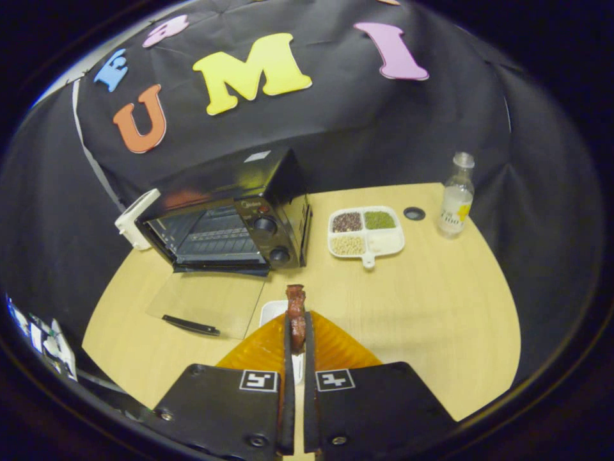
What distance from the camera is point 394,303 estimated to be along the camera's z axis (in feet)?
0.98

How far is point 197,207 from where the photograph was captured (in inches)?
11.98

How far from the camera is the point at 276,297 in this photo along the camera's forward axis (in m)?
0.36

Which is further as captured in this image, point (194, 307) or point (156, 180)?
point (156, 180)

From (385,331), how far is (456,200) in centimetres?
28.6

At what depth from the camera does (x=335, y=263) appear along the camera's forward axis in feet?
1.31

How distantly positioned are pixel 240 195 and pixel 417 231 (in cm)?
36.3

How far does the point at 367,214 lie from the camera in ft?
1.57

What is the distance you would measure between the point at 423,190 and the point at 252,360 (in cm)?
61.1

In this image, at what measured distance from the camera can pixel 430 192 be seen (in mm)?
512

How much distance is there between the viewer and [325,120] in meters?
0.53

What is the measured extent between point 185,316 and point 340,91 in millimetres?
761

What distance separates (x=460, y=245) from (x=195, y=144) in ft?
2.73

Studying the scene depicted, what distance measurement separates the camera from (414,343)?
0.23 metres

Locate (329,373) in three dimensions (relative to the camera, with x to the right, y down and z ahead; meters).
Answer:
(0.010, 0.066, 0.065)

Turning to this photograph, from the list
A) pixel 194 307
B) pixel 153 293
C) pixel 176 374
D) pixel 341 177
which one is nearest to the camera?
pixel 176 374

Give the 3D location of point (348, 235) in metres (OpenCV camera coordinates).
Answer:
(0.088, 0.013, 0.434)

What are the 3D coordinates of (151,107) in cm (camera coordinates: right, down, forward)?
(-56.9, -54.1, 47.6)

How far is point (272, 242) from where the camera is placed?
0.34m

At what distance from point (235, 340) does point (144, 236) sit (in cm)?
32.9

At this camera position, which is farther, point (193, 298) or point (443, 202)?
point (193, 298)

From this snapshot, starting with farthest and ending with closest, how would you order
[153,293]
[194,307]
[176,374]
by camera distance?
[153,293]
[194,307]
[176,374]

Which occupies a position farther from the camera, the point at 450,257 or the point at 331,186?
the point at 331,186
